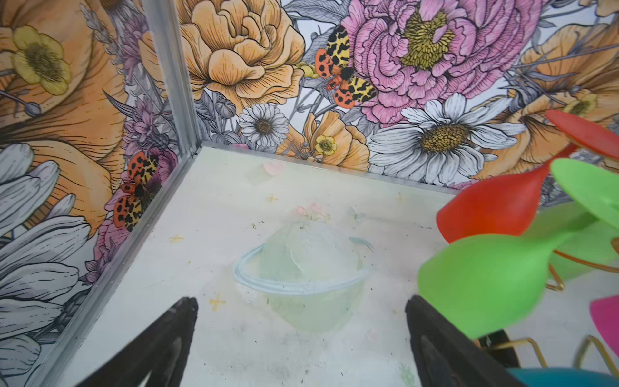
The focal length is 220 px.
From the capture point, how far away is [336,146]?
58.4cm

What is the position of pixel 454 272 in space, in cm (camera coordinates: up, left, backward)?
(-7.6, -14.5, -20.6)

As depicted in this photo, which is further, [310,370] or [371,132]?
[371,132]

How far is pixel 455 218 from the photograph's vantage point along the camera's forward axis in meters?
0.292

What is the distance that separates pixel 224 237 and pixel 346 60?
40.6 cm

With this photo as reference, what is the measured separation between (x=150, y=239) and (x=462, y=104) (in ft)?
2.228

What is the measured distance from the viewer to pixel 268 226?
44.1cm

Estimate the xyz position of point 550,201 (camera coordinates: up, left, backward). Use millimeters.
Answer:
(-42, -742, -650)

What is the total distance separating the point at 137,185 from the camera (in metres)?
0.429

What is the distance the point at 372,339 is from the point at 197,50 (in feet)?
1.966

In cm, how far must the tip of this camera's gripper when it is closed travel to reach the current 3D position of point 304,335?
28.5

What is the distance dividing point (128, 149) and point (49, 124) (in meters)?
0.134

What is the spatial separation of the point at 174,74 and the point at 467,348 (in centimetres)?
57.4

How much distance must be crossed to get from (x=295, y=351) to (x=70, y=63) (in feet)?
1.515

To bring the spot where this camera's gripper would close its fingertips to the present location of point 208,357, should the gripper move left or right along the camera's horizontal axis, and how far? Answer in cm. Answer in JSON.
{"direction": "left", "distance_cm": 12.6}

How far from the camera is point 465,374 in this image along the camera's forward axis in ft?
0.213

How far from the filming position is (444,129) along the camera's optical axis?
1.712ft

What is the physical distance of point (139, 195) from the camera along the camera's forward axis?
0.439 metres

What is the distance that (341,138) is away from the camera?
56.4 cm

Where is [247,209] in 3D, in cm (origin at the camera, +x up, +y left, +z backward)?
(-4.6, 11.5, -45.9)

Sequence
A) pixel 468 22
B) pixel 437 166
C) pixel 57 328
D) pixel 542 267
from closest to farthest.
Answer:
pixel 542 267, pixel 57 328, pixel 468 22, pixel 437 166

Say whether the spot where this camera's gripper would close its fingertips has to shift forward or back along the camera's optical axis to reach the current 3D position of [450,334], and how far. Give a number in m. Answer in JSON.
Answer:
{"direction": "back", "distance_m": 0.022}

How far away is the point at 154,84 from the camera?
0.431 meters

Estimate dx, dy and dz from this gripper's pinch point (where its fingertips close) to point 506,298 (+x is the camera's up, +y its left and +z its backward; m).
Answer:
(-0.034, -0.165, -0.081)

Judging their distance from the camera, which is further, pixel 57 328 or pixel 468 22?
pixel 468 22

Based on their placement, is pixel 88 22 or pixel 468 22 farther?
pixel 468 22

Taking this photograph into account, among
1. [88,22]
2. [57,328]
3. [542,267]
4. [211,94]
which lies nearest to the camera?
[542,267]
